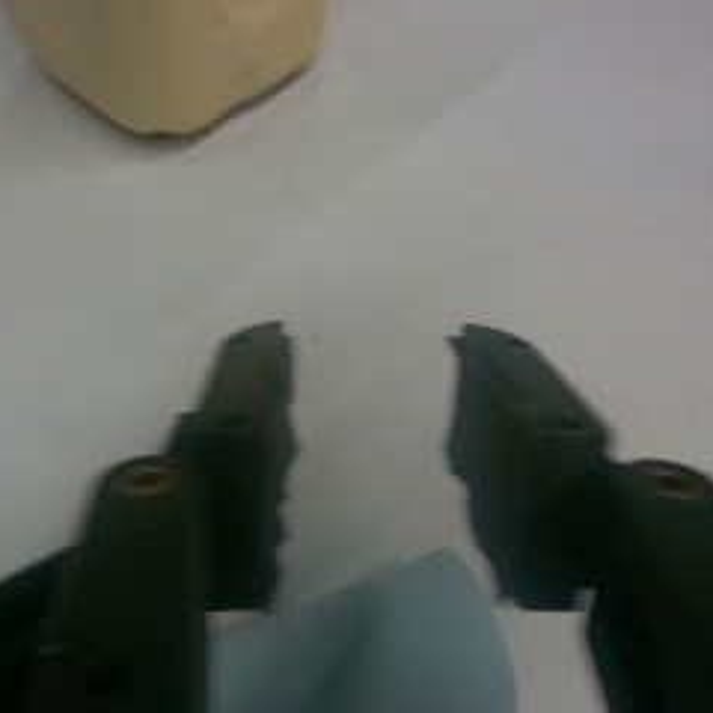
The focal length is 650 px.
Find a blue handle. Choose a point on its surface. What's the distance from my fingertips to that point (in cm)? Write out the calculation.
Where the fingertips would meet: pixel (367, 399), depth ≈ 11.4 cm
Blue handle: pixel (381, 637), depth ≈ 13.0 cm
Ahead = object depth - fingertip depth = 13.0 - 11.4 = 1.6 cm
Right of the fingertips ≈ 0.4 cm
Down from the fingertips ≈ 4.9 cm
Distance = √(ahead² + right² + down²) = √(1.6² + 0.4² + 4.9²) = 5.2 cm
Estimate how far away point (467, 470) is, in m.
0.10
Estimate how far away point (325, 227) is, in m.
0.19
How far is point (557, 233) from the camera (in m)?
0.19
